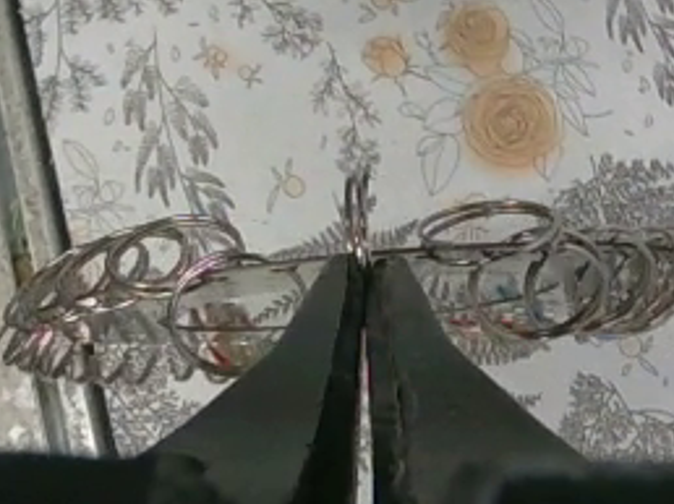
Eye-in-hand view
Q1. Estimate depth: pixel (589, 400). Use mm. Reply in plain English.
A1. In this image, the depth of pixel (589, 400) is roughly 389 millimeters.

Q2. Quick one: depth of pixel (87, 121), in mm? Reply in plain English.
A2. Relative to the camera, pixel (87, 121) sits at a depth of 416 millimeters.

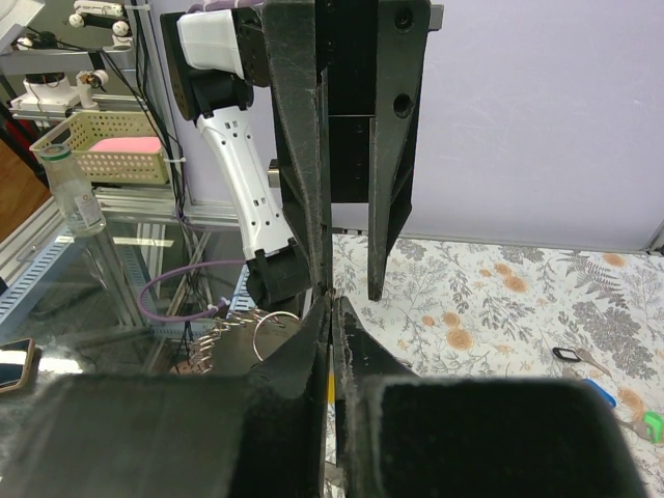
Q3. Estimate depth: pixel (102, 303). Use mm. Reply in plain English.
A3. In this image, the depth of pixel (102, 303) is roughly 654 millimeters.

Q4. Quick one: depth of pixel (439, 58), in mm? Reply in plain English.
A4. Relative to the camera, pixel (439, 58) sits at a depth of 662 millimeters.

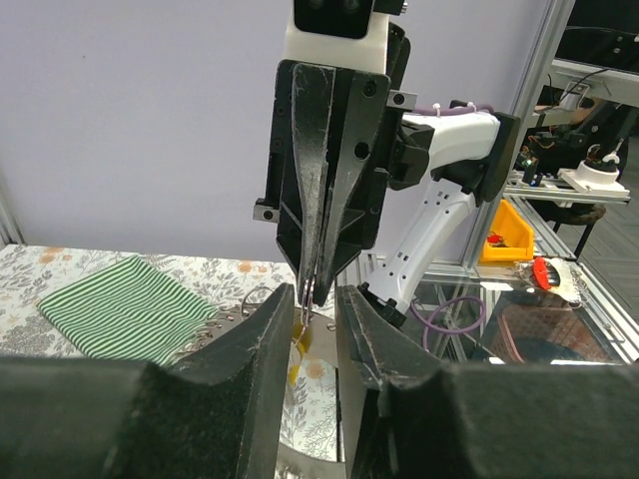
Q5. Estimate depth: pixel (346, 253). Use mm. Reply in plain English.
A5. In this image, the depth of pixel (346, 253) is roughly 225 millimeters.

Q6. Quick one: depth of pixel (265, 293), in mm? Reply in plain English.
A6. Relative to the camera, pixel (265, 293) sits at a depth of 755 millimeters.

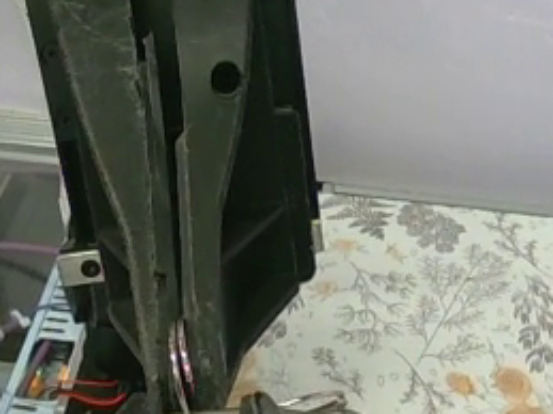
Q7. Estimate depth: pixel (35, 378). Use mm. Reply in plain English.
A7. In this image, the depth of pixel (35, 378) is roughly 578 millimeters.

Q8. Quick one: depth of pixel (378, 71), in mm? Reply in plain English.
A8. Relative to the camera, pixel (378, 71) sits at a depth of 779 millimeters.

